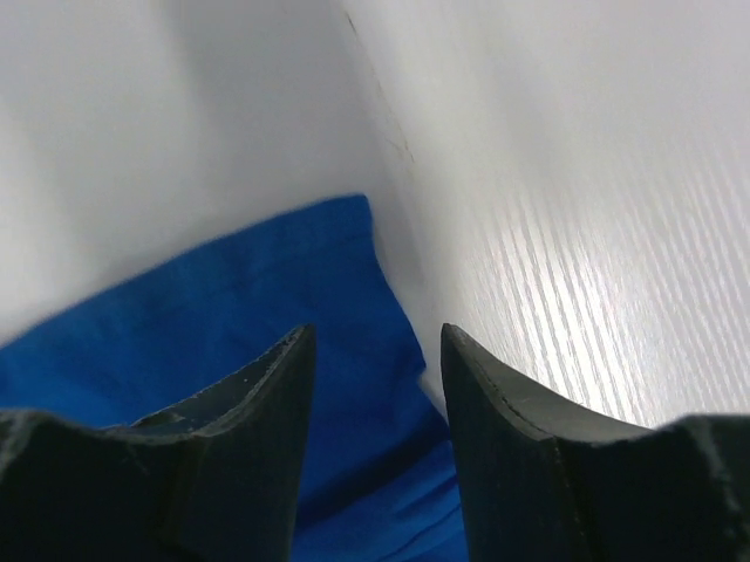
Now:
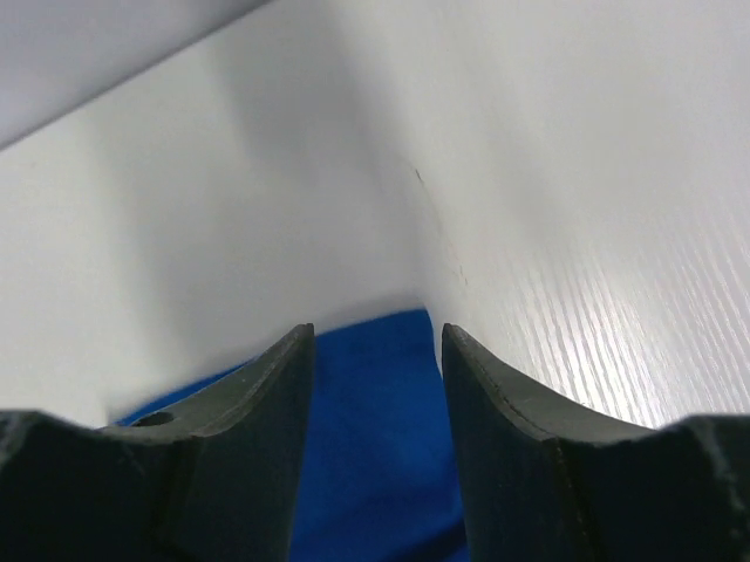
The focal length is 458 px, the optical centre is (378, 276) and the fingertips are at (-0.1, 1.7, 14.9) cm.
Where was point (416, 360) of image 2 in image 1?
[353, 251]
